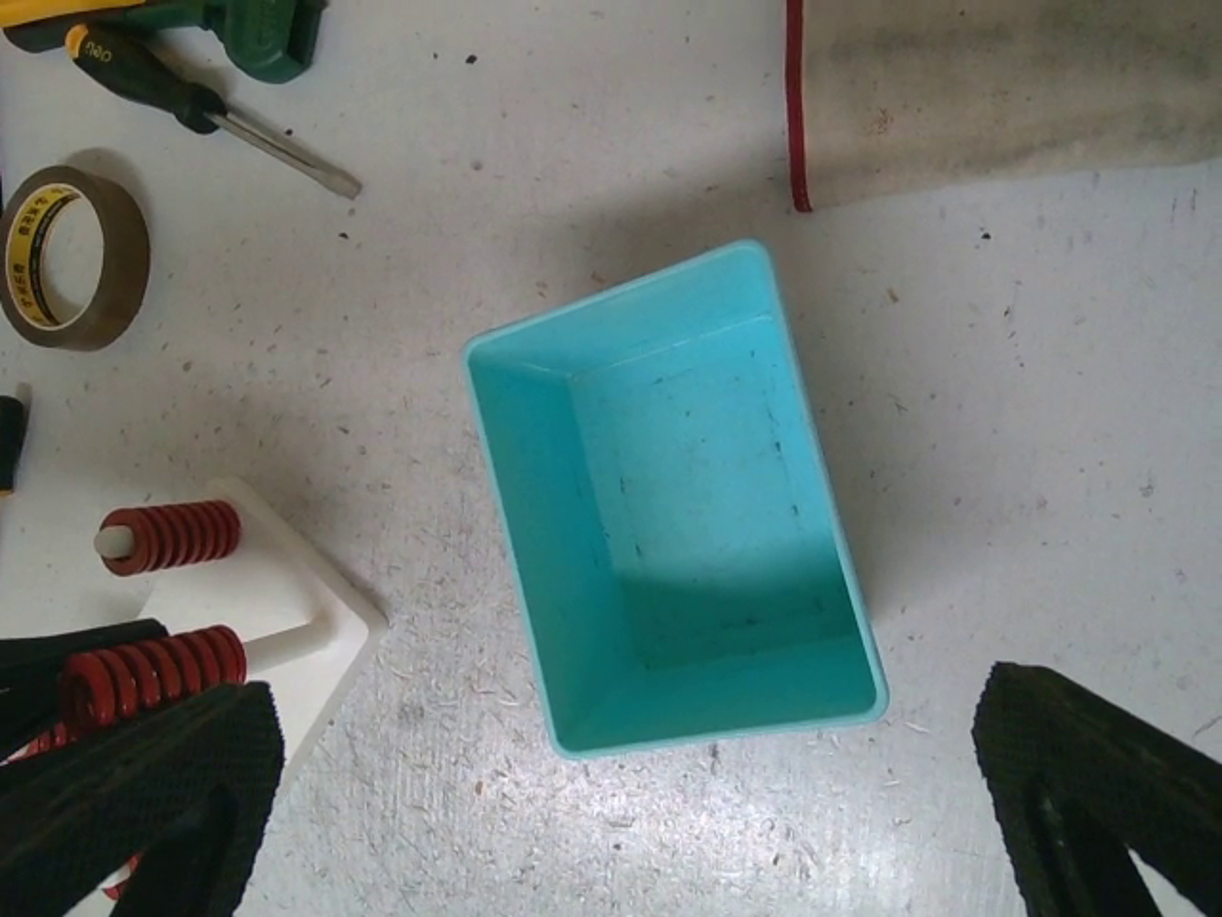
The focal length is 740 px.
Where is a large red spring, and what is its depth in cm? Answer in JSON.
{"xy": [184, 533], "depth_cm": 33.5}
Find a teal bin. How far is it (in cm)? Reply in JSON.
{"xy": [690, 591], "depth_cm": 29.5}
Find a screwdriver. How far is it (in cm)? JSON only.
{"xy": [104, 52], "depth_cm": 37.4}
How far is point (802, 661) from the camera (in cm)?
26.7
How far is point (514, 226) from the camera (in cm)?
32.4
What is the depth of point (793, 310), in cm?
28.3
